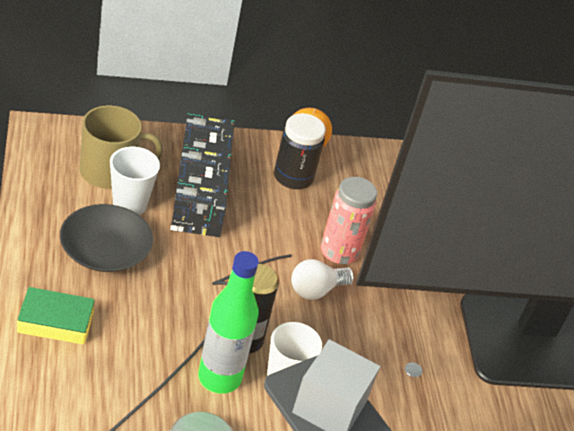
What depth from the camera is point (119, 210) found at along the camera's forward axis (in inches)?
66.26

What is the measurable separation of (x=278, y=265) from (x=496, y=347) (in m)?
0.343

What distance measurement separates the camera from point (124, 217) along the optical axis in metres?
1.683

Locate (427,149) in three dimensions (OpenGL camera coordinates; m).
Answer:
(0.172, 0.081, -1.389)

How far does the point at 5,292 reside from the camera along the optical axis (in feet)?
5.145

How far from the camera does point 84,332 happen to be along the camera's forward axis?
1510mm

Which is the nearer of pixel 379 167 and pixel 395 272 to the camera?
pixel 395 272

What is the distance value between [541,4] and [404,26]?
57.5 centimetres

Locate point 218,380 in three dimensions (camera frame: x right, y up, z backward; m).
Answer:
(-0.090, -0.217, -1.492)

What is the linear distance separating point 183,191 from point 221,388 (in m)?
0.325

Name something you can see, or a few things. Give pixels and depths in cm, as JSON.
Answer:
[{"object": "sponge", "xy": [56, 315], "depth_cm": 151.7}, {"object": "box", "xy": [204, 176], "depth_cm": 171.1}]

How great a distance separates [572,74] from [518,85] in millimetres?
2453

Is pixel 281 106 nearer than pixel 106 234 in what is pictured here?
No

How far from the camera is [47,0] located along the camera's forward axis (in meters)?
3.445

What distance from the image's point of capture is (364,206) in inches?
64.43

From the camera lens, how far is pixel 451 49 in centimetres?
364.8

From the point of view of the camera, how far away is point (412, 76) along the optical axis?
137.97 inches

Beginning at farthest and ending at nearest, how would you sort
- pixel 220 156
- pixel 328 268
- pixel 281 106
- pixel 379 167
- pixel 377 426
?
pixel 281 106 → pixel 379 167 → pixel 220 156 → pixel 328 268 → pixel 377 426
